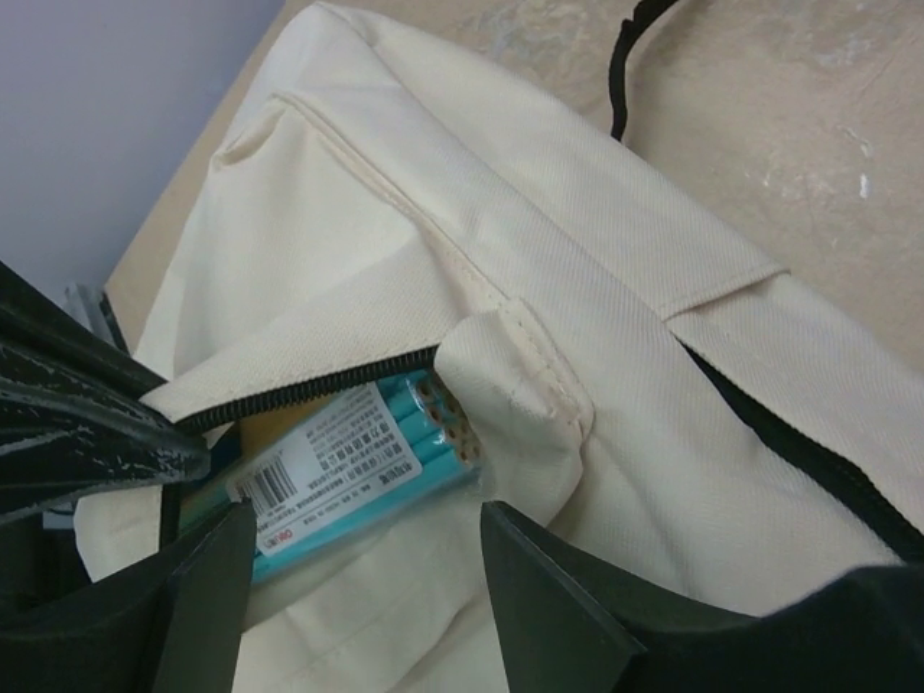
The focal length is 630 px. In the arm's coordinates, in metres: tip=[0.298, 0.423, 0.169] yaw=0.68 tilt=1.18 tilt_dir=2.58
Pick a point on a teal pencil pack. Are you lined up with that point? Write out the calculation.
Teal pencil pack: pixel (363, 468)
Spot straight below the gripper: (450, 518)
Error right in the picture ≈ -0.021 m
Error up in the picture ≈ 0.015 m
Picture right, in the arm's axes = (cos(yaw), sin(yaw)) = (cos(0.68), sin(0.68)) = (0.778, 0.629)
Picture up, in the arm's axes = (-sin(yaw), cos(yaw)) = (-0.629, 0.778)
Move = error right · picture right + error up · picture up = -0.021 · (0.778, 0.629) + 0.015 · (-0.629, 0.778) = (-0.026, -0.002) m
Target = tip + move = (0.298, 0.423) + (-0.026, -0.002) = (0.272, 0.421) m
Length of the move = √((-0.026)² + (-0.002)²) = 0.026 m
Lined up (within 0.02 m)? 0.026 ≥ 0.02, so no
